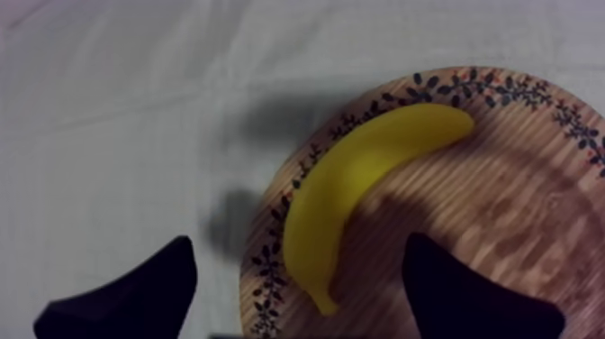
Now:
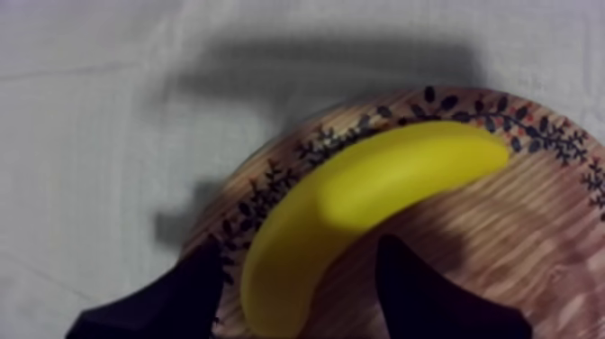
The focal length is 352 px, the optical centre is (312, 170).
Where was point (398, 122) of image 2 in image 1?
[398, 102]
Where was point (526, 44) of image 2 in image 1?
[486, 28]
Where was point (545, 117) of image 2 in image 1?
[509, 77]
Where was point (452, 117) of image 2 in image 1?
[437, 91]
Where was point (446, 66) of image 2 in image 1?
[428, 57]
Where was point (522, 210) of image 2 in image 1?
[509, 151]
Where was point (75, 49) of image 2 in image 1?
[141, 92]
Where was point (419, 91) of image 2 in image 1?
[409, 77]
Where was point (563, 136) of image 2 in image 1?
[527, 88]
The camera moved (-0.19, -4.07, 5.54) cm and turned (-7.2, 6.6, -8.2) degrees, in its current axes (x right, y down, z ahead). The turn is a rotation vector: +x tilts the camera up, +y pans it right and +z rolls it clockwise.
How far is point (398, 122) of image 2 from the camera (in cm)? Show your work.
In image 1: (398, 102)
Lens distortion: small
With the camera's turn undone = (398, 102) rotated by (7.2, -6.6, 8.2) degrees = (370, 67)
Shift in y = 67 − 122 = -55 px
Pixels from centre = 67 − 170 = -103 px
Depth = (focal length × move down − pixels from centre × move ahead) / shift = (352 × (-4.07) − (-103) × 5.54) / (-55) = (-1432.64 − (-570.62)) / (-55) = -862.02 / (-55) = 15.7 cm
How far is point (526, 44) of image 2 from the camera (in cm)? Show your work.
In image 1: (486, 28)
Lens distortion: too large to triangulate
Estimated depth ≈ 15.2 cm
